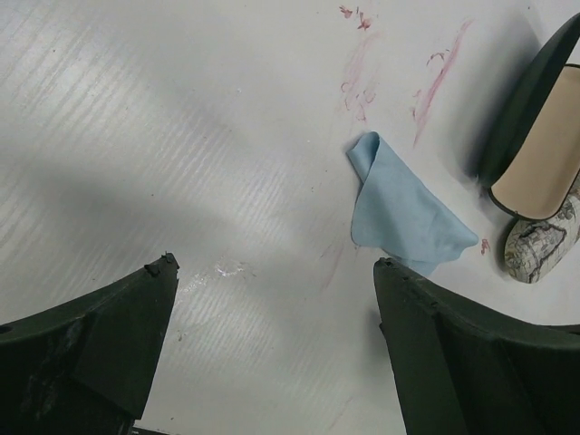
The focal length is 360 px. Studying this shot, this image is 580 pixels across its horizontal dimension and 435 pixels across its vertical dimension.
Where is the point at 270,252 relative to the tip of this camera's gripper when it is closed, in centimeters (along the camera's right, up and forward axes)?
(-0.7, 0.0, 7.3)

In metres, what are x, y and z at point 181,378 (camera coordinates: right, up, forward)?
(-0.064, -0.091, 0.205)

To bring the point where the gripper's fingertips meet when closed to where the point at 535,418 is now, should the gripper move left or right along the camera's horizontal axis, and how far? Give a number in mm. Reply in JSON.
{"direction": "right", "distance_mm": 47}

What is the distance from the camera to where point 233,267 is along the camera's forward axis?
0.211 m

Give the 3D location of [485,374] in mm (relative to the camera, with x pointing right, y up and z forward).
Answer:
(37, -29, 67)

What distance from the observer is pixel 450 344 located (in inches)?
3.21

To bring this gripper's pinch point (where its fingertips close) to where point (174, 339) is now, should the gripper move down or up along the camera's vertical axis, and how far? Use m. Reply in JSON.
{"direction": "down", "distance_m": 0.048}

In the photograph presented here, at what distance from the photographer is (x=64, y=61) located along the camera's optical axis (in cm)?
15.7

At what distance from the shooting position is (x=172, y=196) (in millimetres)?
188

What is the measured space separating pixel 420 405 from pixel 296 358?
0.153 metres

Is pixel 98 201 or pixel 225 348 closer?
pixel 98 201

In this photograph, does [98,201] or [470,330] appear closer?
[470,330]

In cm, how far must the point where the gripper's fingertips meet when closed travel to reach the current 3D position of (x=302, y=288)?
9.3

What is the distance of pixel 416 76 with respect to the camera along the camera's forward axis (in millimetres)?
260

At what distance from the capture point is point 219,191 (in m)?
0.201

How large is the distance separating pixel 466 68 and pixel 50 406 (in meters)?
0.328

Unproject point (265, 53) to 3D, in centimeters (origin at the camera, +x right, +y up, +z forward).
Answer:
(-1.6, 9.6, 20.1)

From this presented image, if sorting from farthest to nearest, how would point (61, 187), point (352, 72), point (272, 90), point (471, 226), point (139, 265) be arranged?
point (471, 226) → point (352, 72) → point (272, 90) → point (139, 265) → point (61, 187)

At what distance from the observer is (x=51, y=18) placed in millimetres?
152

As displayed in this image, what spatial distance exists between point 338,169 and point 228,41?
0.335 feet

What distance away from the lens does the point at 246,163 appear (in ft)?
0.675

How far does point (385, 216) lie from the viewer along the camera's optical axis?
0.264 metres

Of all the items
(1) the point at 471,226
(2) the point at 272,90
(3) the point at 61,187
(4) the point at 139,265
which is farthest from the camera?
(1) the point at 471,226

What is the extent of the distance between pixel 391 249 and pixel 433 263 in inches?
2.10

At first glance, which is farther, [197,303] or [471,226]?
[471,226]

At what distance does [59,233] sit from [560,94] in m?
0.406

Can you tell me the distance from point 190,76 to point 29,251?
114 mm
